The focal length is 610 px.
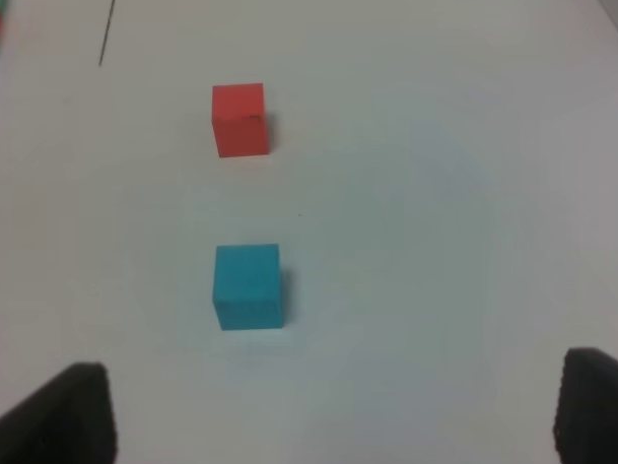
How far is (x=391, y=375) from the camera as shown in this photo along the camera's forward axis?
1.185 feet

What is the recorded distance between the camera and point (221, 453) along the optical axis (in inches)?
13.31

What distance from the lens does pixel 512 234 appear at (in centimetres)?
42.1

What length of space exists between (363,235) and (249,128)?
119 millimetres

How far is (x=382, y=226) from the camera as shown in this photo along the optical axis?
0.432 m

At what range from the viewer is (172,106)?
0.527 m

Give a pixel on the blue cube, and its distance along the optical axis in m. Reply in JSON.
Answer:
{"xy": [248, 284], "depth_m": 0.365}

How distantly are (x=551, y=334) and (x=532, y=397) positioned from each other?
4.4 cm

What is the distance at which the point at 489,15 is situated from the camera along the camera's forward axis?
22.93 inches

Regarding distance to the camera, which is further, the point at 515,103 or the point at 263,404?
the point at 515,103

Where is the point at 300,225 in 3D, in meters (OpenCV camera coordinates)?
(-0.006, -0.004, 0.437)

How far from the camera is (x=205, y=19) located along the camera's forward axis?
605 millimetres

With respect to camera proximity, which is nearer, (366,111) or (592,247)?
(592,247)

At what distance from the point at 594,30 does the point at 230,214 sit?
37.2 cm

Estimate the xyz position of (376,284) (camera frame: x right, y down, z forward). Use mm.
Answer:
(45, 35, 401)

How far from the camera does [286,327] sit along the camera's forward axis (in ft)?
1.264

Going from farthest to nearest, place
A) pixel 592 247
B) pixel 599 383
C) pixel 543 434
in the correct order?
pixel 592 247 > pixel 543 434 > pixel 599 383

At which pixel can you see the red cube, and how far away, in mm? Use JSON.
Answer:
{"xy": [241, 118], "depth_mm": 450}

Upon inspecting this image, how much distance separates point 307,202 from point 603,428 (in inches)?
13.99
